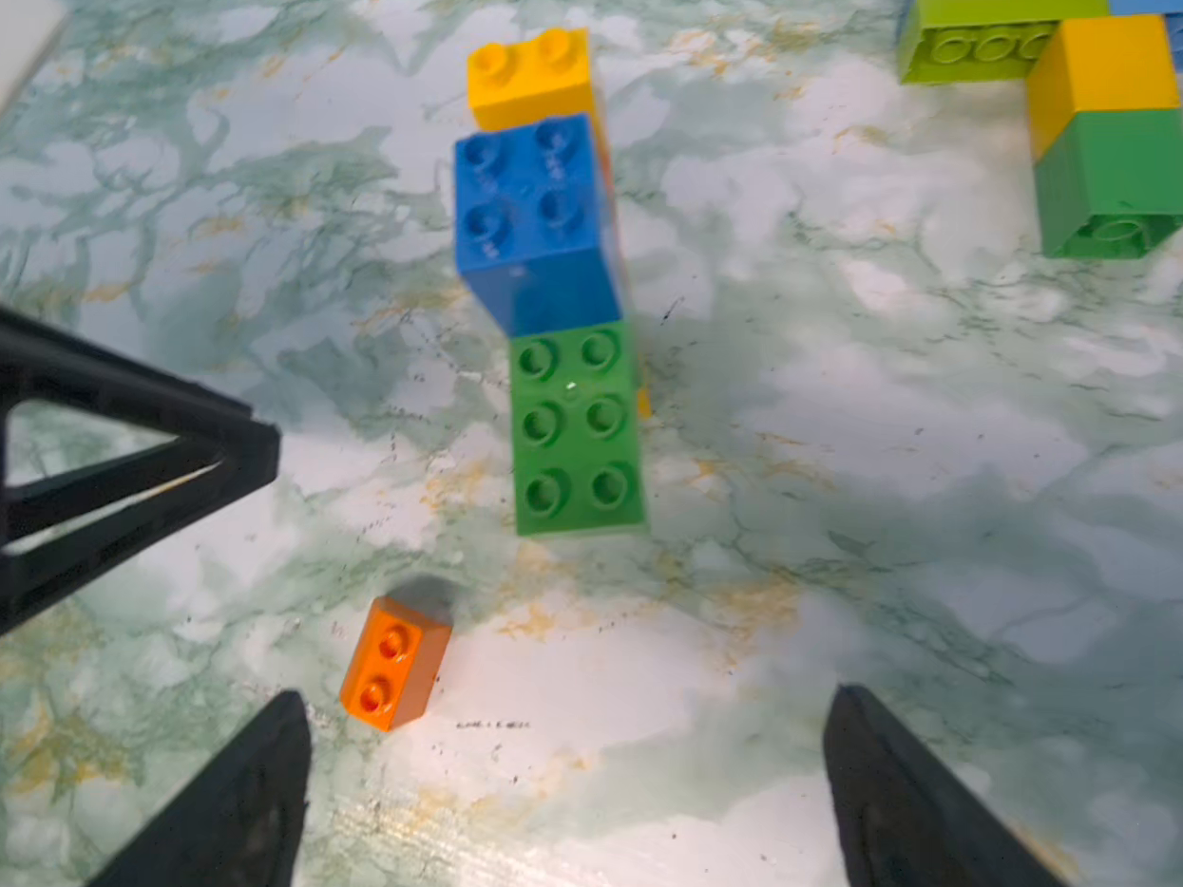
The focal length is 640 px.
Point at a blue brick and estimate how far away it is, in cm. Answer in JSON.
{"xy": [531, 226], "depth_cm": 13.4}
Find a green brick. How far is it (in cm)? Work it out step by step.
Location: (576, 440)
Edge pixels: (512, 433), (638, 424)
Size in pixels = √((638 - 512)² + (433 - 424)²) = 126 px
Real size ≈ 3.1 cm
Distance = focal length · real size / size in pixels = 640 · 3.1 / 126 = 15.7 cm
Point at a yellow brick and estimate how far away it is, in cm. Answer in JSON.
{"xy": [1108, 60], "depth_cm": 22.7}
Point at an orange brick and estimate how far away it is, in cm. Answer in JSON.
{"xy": [386, 689], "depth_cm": 21.2}
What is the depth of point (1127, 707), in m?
0.195
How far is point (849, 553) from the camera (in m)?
0.223
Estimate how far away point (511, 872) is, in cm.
21.3
